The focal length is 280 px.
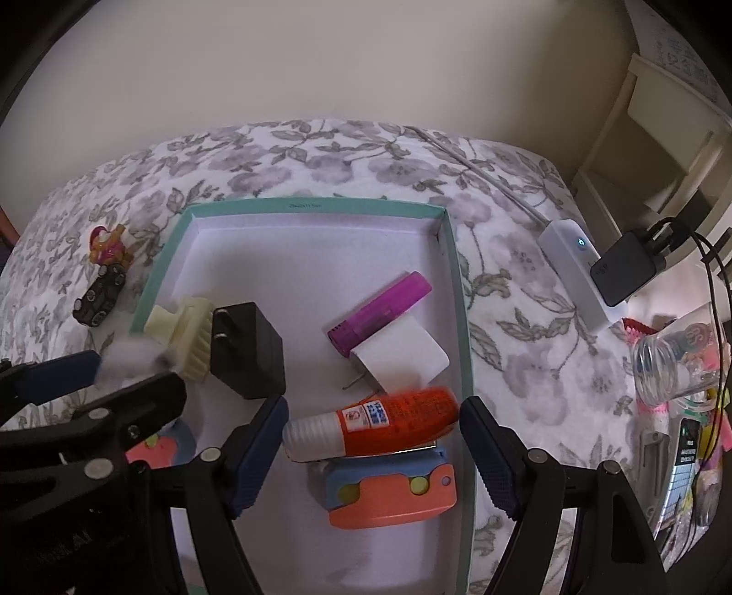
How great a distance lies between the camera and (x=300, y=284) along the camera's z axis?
20.4cm

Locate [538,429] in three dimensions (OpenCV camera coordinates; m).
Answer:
(0.121, 0.077, 0.167)

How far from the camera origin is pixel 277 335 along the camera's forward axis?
170 mm

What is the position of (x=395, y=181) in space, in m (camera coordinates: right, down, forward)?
(0.025, -0.146, 0.267)

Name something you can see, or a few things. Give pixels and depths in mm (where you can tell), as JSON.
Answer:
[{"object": "clear jar", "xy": [673, 366]}, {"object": "black plug adapter", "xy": [247, 347], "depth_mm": 127}, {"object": "white power strip", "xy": [581, 274], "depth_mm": 202}, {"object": "black charger", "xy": [627, 270]}, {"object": "orange glue bottle", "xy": [375, 420], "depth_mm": 110}, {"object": "teal-rimmed box", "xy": [462, 320], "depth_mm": 172}]

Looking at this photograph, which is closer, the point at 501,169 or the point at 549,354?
the point at 549,354

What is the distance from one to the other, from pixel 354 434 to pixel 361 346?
0.197 feet

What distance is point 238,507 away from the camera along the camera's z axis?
61mm

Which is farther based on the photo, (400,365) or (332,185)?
(332,185)

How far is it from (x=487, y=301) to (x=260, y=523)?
22.8cm

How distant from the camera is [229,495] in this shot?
61 millimetres

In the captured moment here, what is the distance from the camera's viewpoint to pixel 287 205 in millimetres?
214

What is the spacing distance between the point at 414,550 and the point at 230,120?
573 millimetres

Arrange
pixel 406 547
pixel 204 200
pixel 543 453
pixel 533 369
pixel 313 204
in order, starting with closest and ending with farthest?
pixel 543 453 < pixel 406 547 < pixel 533 369 < pixel 313 204 < pixel 204 200

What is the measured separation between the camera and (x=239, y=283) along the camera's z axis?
0.664 feet

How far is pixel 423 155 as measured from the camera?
29.7 centimetres

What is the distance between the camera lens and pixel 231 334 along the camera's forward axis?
0.422 ft

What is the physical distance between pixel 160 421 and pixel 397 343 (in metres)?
0.125
